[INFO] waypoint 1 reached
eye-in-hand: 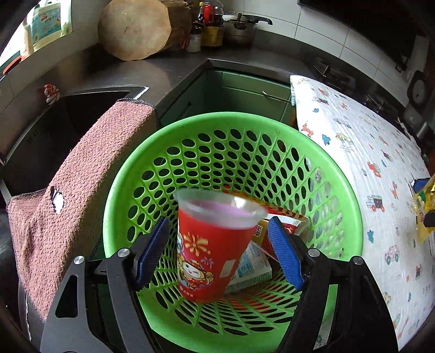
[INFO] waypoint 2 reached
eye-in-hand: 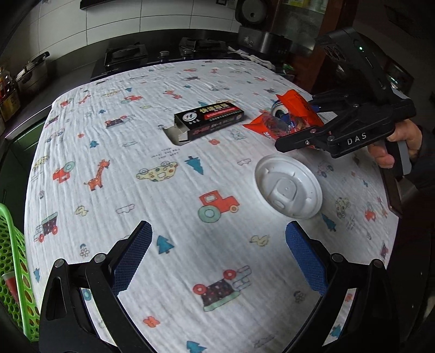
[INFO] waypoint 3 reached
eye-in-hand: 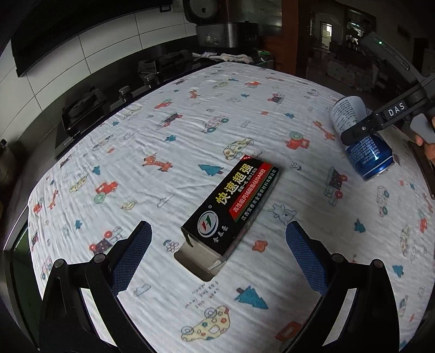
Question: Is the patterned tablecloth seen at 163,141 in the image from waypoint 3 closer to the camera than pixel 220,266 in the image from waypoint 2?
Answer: No

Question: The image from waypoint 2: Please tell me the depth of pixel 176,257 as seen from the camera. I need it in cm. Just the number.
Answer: 13.8

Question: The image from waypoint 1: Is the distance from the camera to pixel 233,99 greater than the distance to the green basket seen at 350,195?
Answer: Yes

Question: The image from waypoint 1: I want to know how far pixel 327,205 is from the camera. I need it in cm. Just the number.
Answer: 18.9

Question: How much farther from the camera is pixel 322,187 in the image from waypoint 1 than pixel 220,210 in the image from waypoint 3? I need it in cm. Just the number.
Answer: 5.0

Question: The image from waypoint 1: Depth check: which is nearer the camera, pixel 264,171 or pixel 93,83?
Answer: pixel 264,171

